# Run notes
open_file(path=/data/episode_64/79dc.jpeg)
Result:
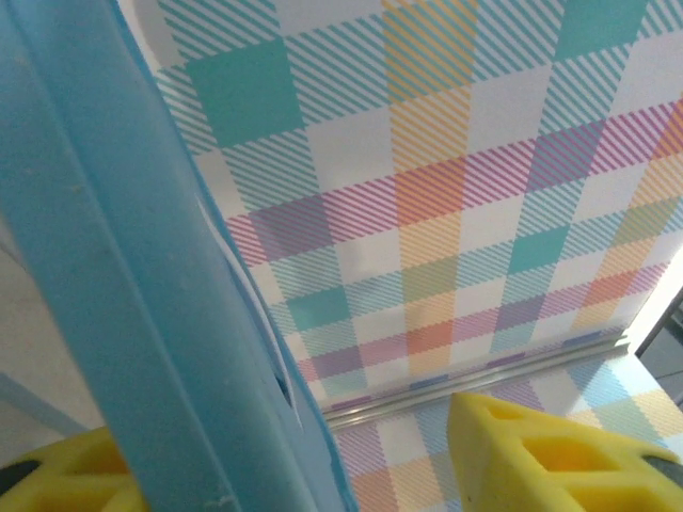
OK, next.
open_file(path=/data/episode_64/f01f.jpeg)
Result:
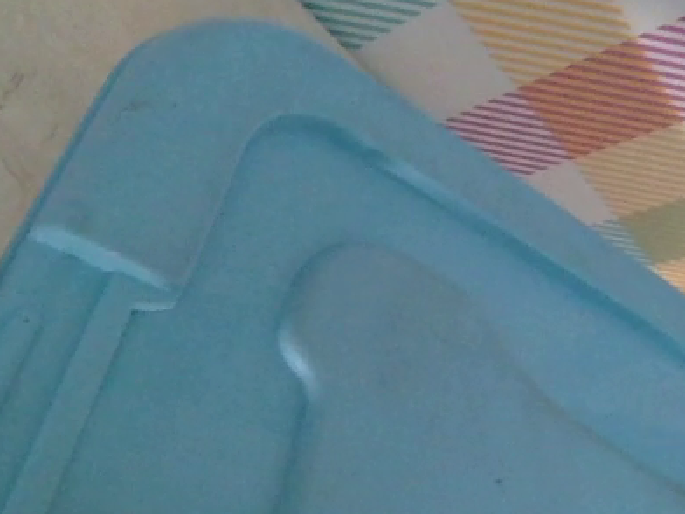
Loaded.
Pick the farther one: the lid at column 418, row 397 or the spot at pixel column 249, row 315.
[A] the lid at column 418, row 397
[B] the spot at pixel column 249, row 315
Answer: A
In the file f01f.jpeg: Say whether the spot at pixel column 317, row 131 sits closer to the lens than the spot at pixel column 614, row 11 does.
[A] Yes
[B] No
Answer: A
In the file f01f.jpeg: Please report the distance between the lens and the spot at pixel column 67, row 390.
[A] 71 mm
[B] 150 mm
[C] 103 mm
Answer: C
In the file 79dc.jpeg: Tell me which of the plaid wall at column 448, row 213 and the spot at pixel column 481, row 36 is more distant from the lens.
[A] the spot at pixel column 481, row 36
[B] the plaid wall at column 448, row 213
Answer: B
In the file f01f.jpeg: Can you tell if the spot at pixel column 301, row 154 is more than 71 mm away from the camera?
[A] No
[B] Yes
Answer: B
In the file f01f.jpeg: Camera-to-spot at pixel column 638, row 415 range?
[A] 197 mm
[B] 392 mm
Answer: A
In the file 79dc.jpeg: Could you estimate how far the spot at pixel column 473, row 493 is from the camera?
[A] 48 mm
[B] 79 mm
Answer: B
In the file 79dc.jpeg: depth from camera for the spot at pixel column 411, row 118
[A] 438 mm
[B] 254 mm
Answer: A
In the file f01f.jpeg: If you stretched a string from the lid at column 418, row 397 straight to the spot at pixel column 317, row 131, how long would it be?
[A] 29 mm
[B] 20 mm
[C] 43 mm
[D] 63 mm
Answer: D
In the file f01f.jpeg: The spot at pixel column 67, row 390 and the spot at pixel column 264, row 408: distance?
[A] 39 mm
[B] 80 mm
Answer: A
